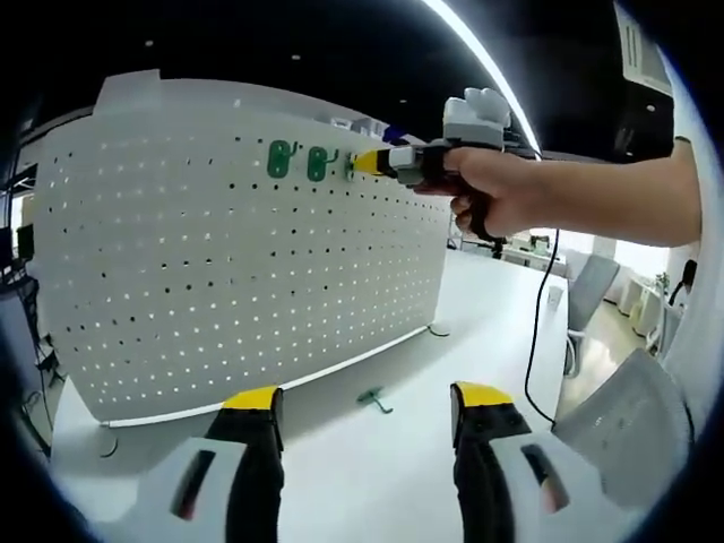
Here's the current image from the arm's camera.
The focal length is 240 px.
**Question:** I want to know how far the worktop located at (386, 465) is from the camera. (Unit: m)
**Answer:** It's roughly 0.211 meters from the lens.

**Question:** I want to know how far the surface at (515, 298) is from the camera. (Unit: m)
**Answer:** It's roughly 0.842 meters from the lens.

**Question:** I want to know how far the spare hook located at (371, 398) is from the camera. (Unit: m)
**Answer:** It's roughly 0.325 meters from the lens.

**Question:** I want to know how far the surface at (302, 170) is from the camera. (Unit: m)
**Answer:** It's roughly 0.257 meters from the lens.

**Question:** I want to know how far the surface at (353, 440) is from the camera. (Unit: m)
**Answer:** It's roughly 0.246 meters from the lens.

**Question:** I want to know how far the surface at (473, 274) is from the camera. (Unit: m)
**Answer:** It's roughly 1.180 meters from the lens.

